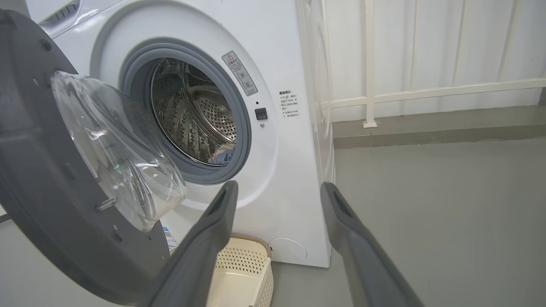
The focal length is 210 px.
Between the white railing near (369, 64) and the surface at (450, 185), which is at greater depth?
Answer:
the white railing near (369, 64)
Which one's further back, the surface at (419, 19) or the surface at (242, 108)?
Answer:
the surface at (419, 19)
Next: the surface at (315, 233) or the low kerb near (427, 131), which is closer to the camera?
Answer:
the surface at (315, 233)
Estimate the camera's range to the surface at (464, 120).
Answer:
95.9 cm
Measure the straight-line distance from the white railing near (369, 64) to the low kerb near (427, 131).
Answer:
41.2 cm
What's the camera-distance offset of the surface at (402, 109) beyond the surface at (241, 41)?
Answer:
76.9 cm
Estimate the true distance between the surface at (315, 233) and the surface at (450, 185).
Answer:
58.8 cm
